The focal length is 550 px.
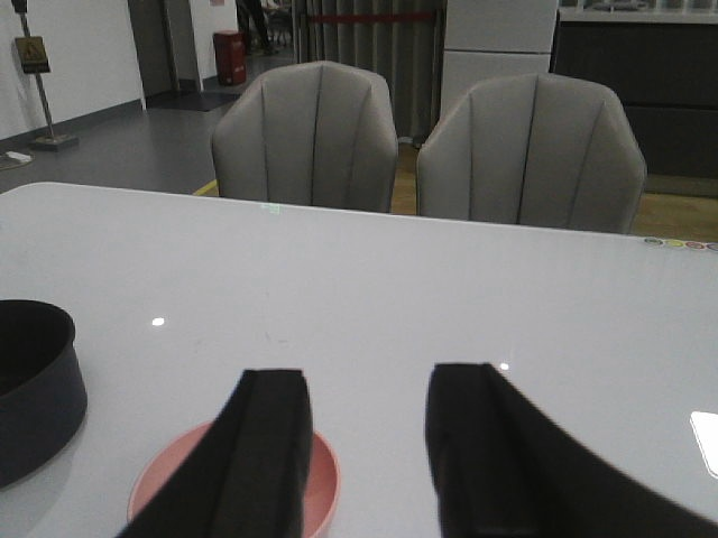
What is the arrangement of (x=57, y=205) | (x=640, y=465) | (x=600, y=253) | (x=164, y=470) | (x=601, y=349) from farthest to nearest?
(x=57, y=205) > (x=600, y=253) > (x=601, y=349) > (x=640, y=465) > (x=164, y=470)

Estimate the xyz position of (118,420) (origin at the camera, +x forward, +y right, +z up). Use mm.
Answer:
(500, -213, -148)

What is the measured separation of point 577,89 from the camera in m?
1.231

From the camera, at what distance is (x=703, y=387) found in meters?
0.544

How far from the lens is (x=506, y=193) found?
131.2 cm

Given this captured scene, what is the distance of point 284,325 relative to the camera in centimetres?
64.0

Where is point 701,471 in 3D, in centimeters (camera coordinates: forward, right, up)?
(44.9, 28.0, -17.4)

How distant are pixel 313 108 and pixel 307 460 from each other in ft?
4.584

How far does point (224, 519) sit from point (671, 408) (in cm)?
55.2

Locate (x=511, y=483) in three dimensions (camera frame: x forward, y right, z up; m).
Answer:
(0.078, 0.022, -0.032)

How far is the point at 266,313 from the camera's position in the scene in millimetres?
665

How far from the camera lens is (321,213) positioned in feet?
3.106

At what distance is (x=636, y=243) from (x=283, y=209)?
0.565m

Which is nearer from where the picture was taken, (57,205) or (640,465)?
(640,465)

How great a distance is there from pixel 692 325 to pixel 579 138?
26.78 inches

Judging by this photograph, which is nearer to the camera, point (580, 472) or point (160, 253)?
point (580, 472)

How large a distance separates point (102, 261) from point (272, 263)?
242 mm

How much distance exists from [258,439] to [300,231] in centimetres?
79.9

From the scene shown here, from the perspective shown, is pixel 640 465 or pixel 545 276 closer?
pixel 640 465

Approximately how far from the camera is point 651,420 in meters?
0.502

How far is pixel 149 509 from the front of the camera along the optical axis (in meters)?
0.072

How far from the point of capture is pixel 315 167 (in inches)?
57.41

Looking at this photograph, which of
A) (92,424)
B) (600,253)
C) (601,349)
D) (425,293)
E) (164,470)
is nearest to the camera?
(164,470)
